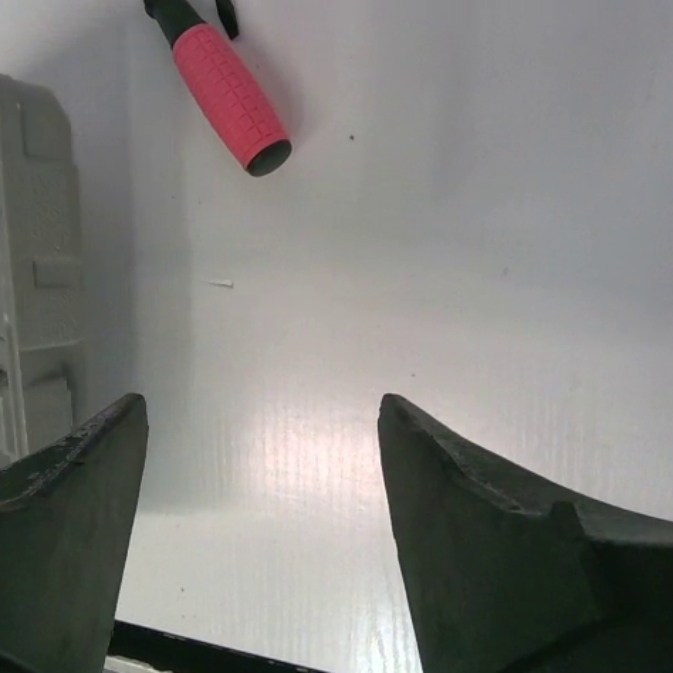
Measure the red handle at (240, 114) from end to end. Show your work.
Physical size ≈ 5.6 cm
Edges: (187, 30), (274, 166)
Size in the image = √((274 − 187)² + (166 − 30)²) = 161 px
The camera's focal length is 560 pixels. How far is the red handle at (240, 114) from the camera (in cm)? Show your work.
Depth = focal length × physical size ÷ size in the image = 560 × 5.6 ÷ 161 = 19.5 cm
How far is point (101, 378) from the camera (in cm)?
25.7
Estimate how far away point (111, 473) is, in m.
0.112
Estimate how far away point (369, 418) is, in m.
0.219
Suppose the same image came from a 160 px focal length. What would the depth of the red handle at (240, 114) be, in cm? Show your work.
Depth = focal length × physical size ÷ size in the image = 160 × 5.6 ÷ 161 = 5.6 cm
